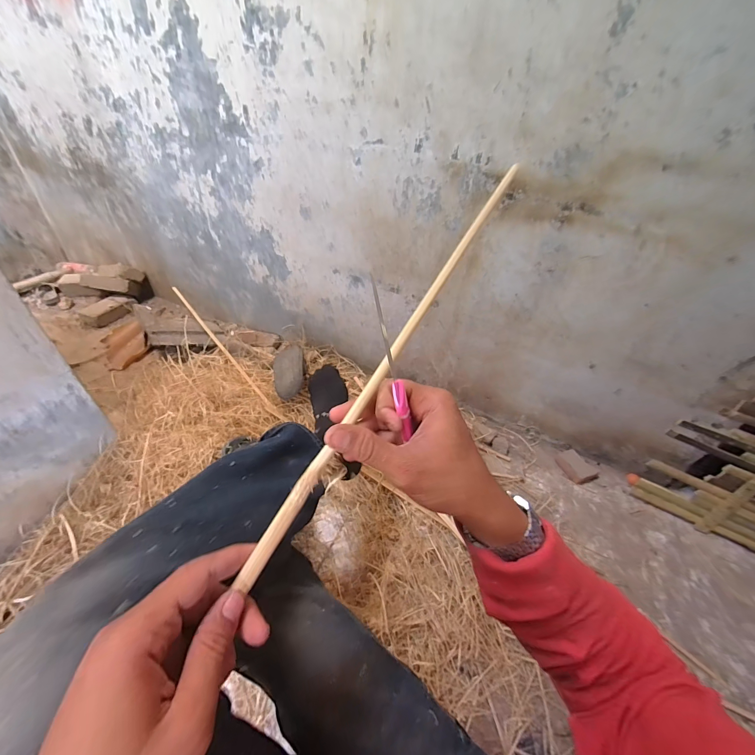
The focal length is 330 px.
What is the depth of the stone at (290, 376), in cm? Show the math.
Endpoints: (288, 344), (288, 401)
Real span ≈ 20.6 cm
Span in the image = 401 - 344 = 57 px
Depth = focal length × real span / span in the image = 330 × 20.6 / 57 = 119.3 cm
